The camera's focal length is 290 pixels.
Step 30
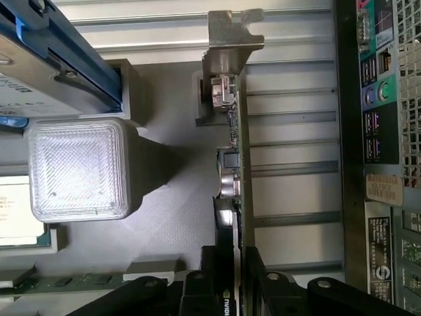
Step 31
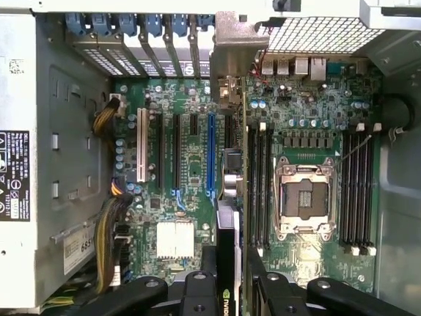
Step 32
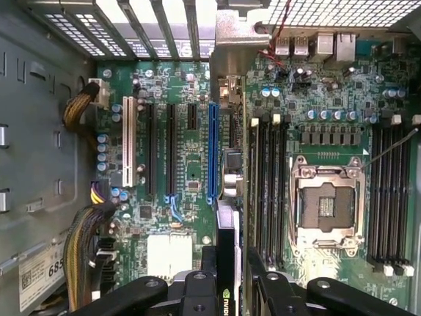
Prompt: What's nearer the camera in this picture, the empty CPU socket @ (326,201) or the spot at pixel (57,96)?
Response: The spot at pixel (57,96)

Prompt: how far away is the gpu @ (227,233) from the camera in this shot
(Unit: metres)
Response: 0.134 m

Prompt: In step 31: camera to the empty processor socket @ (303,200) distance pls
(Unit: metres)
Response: 0.350 m

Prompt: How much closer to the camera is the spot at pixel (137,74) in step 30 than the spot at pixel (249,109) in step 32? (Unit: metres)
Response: 0.081 m

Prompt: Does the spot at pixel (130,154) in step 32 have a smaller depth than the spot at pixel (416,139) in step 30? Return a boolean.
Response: False

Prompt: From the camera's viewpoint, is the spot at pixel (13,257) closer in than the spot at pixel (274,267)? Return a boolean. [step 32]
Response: True

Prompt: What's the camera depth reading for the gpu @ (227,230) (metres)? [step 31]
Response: 0.138 m

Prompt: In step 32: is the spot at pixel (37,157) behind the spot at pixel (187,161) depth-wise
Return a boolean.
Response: False

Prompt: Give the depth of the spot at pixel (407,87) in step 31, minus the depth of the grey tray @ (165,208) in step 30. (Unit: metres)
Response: 0.090 m

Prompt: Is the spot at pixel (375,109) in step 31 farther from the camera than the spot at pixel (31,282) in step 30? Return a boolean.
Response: True

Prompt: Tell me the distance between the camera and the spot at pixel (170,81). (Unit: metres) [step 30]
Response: 0.217 m

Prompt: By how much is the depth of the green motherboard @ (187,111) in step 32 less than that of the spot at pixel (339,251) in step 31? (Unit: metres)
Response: 0.067 m

